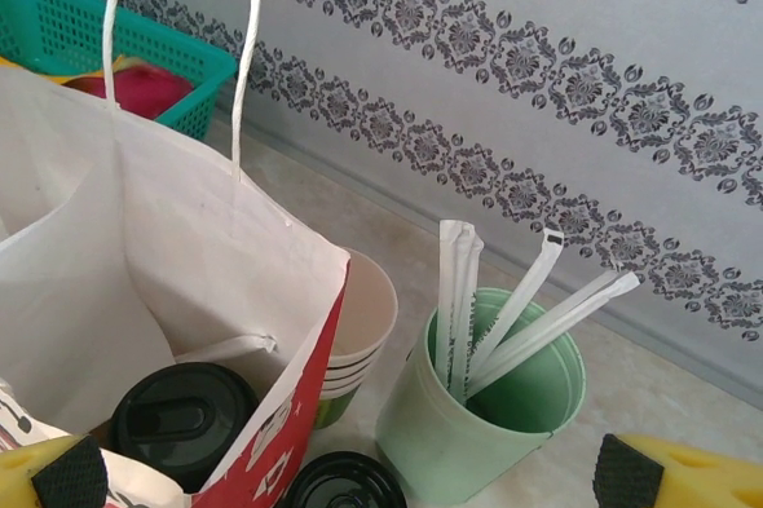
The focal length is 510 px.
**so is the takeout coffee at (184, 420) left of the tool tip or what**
Yes

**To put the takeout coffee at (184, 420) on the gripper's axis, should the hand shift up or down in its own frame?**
It's down in the gripper's frame.

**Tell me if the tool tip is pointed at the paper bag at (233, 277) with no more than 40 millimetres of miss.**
No

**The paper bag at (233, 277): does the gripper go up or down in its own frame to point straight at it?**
Move the gripper down.

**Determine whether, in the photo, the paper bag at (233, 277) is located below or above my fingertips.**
The paper bag at (233, 277) appears above the fingertips in the photo.

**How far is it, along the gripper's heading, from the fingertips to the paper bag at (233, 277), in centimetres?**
Estimated 18.9 centimetres.

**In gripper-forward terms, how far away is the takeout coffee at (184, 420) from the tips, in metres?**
0.157 metres more.

